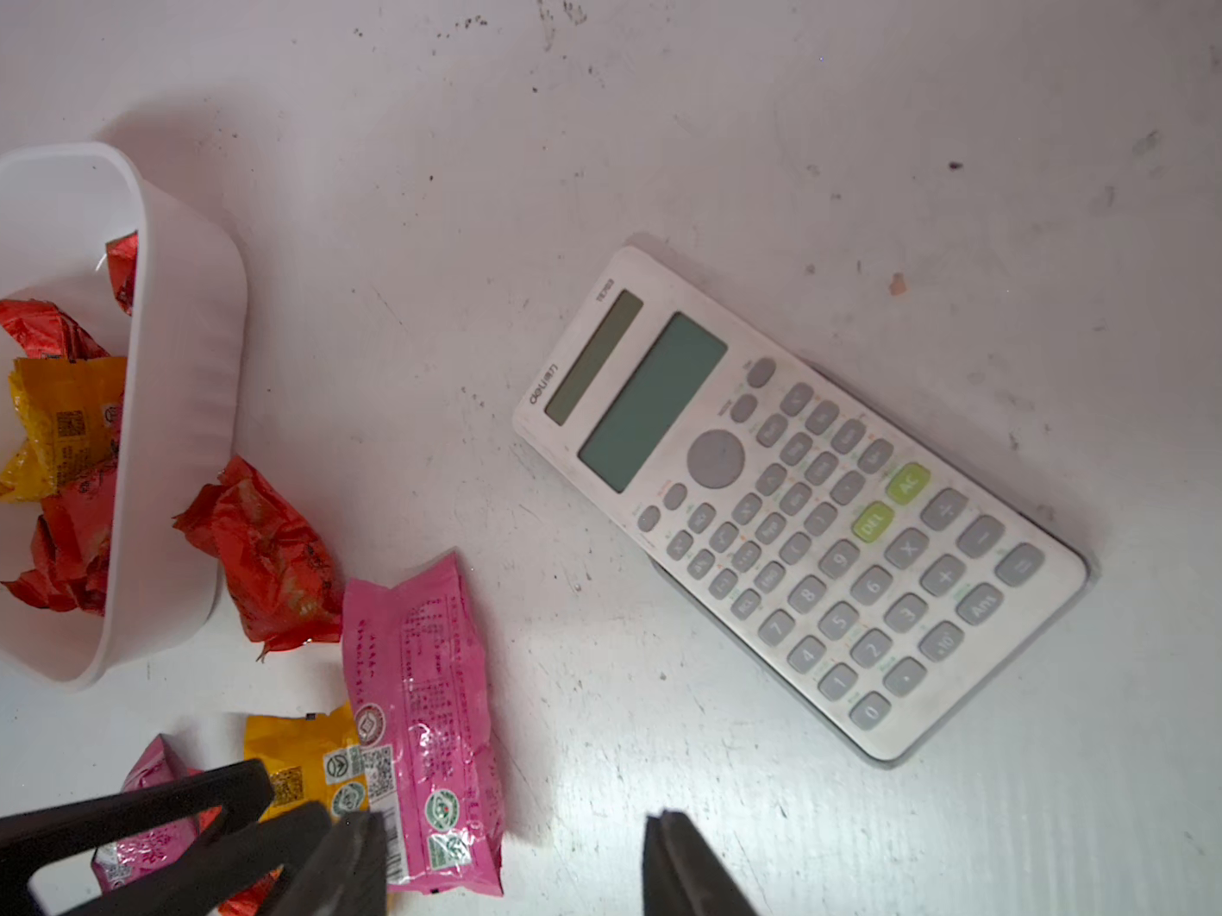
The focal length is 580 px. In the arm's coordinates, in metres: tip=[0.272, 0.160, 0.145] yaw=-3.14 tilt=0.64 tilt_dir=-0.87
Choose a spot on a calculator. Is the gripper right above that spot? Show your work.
Calculator: pixel (860, 562)
Where the gripper would land: (690, 666)
Offset right in the picture ≈ 0.055 m
Offset up in the picture ≈ 0.039 m
Picture right, in the arm's axes = (cos(yaw), sin(yaw)) = (cos(-3.14), sin(-3.14)) = (-1.000, -0.002)
Picture up, in the arm's axes = (-sin(yaw), cos(yaw)) = (0.002, -1.000)
Move = offset right * picture right + offset up * picture up = 0.055 * (-1.000, -0.002) + 0.039 * (0.002, -1.000) = (-0.055, -0.039) m
New position = tip + move = (0.272, 0.160) + (-0.055, -0.039) = (0.217, 0.121) m
Distance to move = sqrt((-0.055)^2 + (-0.039)^2) = 0.067 m
Lined up (within 0.02 m)? 0.067 >= 0.02, so no
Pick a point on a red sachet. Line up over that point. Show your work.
Red sachet: pixel (239, 523)
Where the gripper would land: (690, 666)
Offset right in the picture ≈ -0.201 m
Offset up in the picture ≈ 0.048 m
Picture right, in the arm's axes = (cos(yaw), sin(yaw)) = (cos(-3.14), sin(-3.14)) = (-1.000, -0.002)
Picture up, in the arm's axes = (-sin(yaw), cos(yaw)) = (0.002, -1.000)
Move = offset right * picture right + offset up * picture up = -0.201 * (-1.000, -0.002) + 0.048 * (0.002, -1.000) = (0.201, -0.048) m
New position = tip + move = (0.272, 0.160) + (0.201, -0.048) = (0.473, 0.112) m
Distance to move = sqrt(0.201^2 + (-0.048)^2) = 0.207 m
Lined up before the move (within 0.02 m)? 0.207 >= 0.02, so no
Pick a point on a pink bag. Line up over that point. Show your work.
Pink bag: pixel (411, 644)
Where the gripper would land: (690, 666)
Offset right in the picture ≈ -0.105 m
Offset up in the picture ≈ 0.003 m
Picture right, in the arm's axes = (cos(yaw), sin(yaw)) = (cos(-3.14), sin(-3.14)) = (-1.000, -0.002)
Picture up, in the arm's axes = (-sin(yaw), cos(yaw)) = (0.002, -1.000)
Move = offset right * picture right + offset up * picture up = -0.105 * (-1.000, -0.002) + 0.003 * (0.002, -1.000) = (0.105, -0.003) m
New position = tip + move = (0.272, 0.160) + (0.105, -0.003) = (0.377, 0.157) m
Distance to move = sqrt(0.105^2 + (-0.003)^2) = 0.105 m
Lined up before the move (within 0.02 m)? 0.105 >= 0.02, so no
